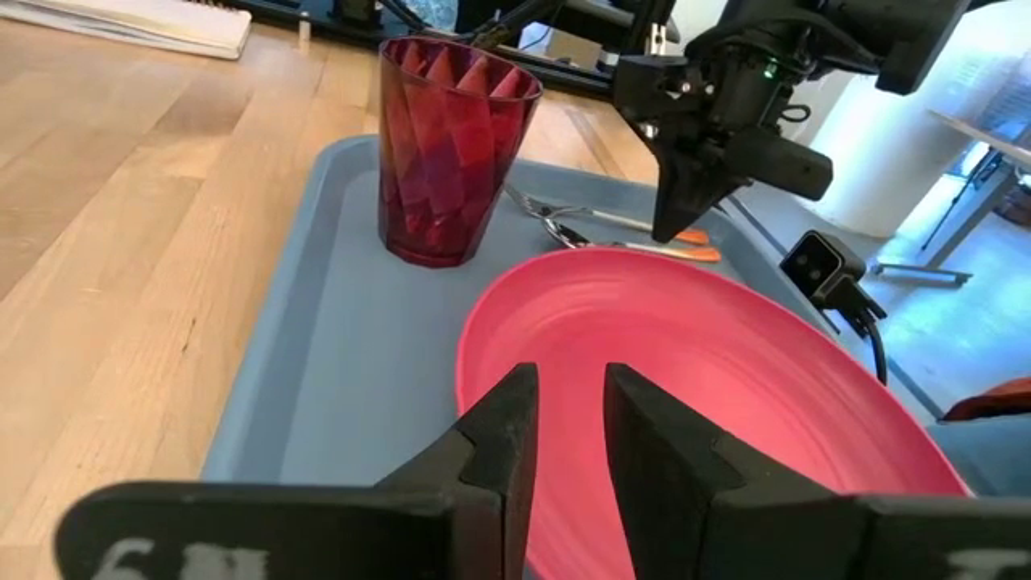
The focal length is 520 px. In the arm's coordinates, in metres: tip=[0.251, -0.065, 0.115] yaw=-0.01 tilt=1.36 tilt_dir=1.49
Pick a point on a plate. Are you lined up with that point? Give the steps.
Plate: pixel (592, 306)
Spot straight below the gripper: below the image
Offset right in the image ~ 0.065 m
Offset up in the image ~ 0.195 m
Image right, in the arm's axes = (cos(yaw), sin(yaw)) = (cos(-0.01), sin(-0.01)) = (1.000, -0.010)
Image up, in the arm's axes = (-sin(yaw), cos(yaw)) = (0.010, 1.000)
Move = offset right * image right + offset up * image up = 0.065 * (1.000, -0.010) + 0.195 * (0.010, 1.000) = (0.067, 0.194) m
New position = tip + move = (0.251, -0.065) + (0.067, 0.194) = (0.318, 0.129) m
Length of the move = sqrt(0.067**2 + 0.194**2) = 0.205 m
Lined up (within 0.02 m)? 0.205 >= 0.02, so no
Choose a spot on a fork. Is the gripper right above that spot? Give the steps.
Fork: pixel (535, 208)
Spot straight below the gripper: below the image
Offset right in the image ~ 0.029 m
Offset up in the image ~ 0.317 m
Image right, in the arm's axes = (cos(yaw), sin(yaw)) = (cos(-0.01), sin(-0.01)) = (1.000, -0.010)
Image up, in the arm's axes = (-sin(yaw), cos(yaw)) = (0.010, 1.000)
Move = offset right * image right + offset up * image up = 0.029 * (1.000, -0.010) + 0.317 * (0.010, 1.000) = (0.032, 0.317) m
New position = tip + move = (0.251, -0.065) + (0.032, 0.317) = (0.283, 0.252) m
Length of the move = sqrt(0.032**2 + 0.317**2) = 0.319 m
Lined up (within 0.02 m)? 0.319 >= 0.02, so no
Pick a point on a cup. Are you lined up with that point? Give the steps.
Cup: pixel (459, 95)
Spot straight below the gripper: below the image
Offset right in the image ~ -0.045 m
Offset up in the image ~ 0.190 m
Image right, in the arm's axes = (cos(yaw), sin(yaw)) = (cos(-0.01), sin(-0.01)) = (1.000, -0.010)
Image up, in the arm's axes = (-sin(yaw), cos(yaw)) = (0.010, 1.000)
Move = offset right * image right + offset up * image up = -0.045 * (1.000, -0.010) + 0.190 * (0.010, 1.000) = (-0.043, 0.190) m
New position = tip + move = (0.251, -0.065) + (-0.043, 0.190) = (0.208, 0.125) m
Length of the move = sqrt((-0.043)**2 + 0.190**2) = 0.195 m
Lined up (within 0.02 m)? 0.195 >= 0.02, so no
